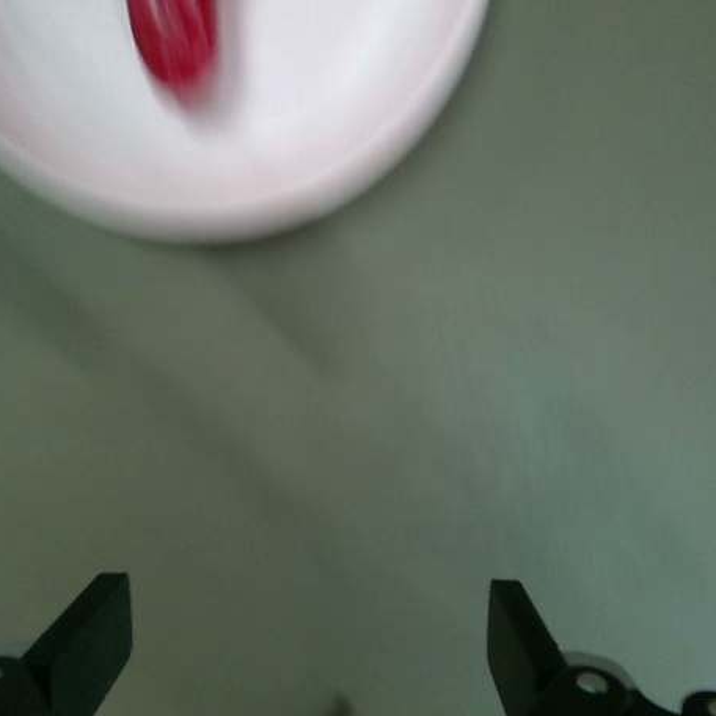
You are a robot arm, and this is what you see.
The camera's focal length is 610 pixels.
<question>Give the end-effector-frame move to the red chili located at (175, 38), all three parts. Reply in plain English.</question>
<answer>43 mm to the left, 166 mm up and 36 mm forward in the gripper frame.</answer>
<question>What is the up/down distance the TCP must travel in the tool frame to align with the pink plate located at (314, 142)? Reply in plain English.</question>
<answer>Should be 142 mm up.</answer>
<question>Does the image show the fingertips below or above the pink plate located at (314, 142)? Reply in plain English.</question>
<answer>In the image, the fingertips are below the pink plate located at (314, 142).</answer>
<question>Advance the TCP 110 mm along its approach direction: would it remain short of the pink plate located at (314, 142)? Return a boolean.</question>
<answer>False</answer>
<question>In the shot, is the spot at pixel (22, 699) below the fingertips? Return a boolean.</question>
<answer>True.</answer>
